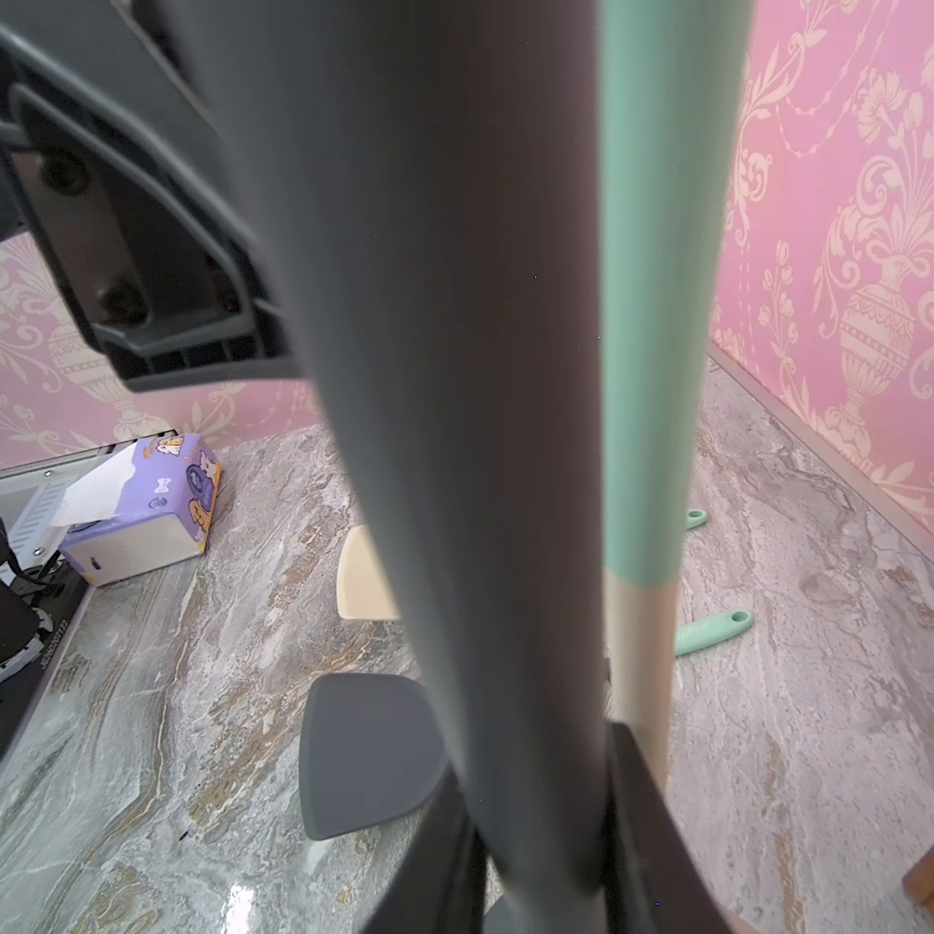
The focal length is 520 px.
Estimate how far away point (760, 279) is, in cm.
61.5
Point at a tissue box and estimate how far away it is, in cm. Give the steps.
Location: (152, 533)
Edge pixels: (121, 450), (160, 566)
Size in pixels = sqrt((160 - 121)**2 + (566 - 450)**2) = 122 px
Real size ~ 12.1 cm
Depth = focal length * real size / size in pixels = 520 * 12.1 / 122 = 51.6 cm
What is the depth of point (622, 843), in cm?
7.2
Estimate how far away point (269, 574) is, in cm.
48.6
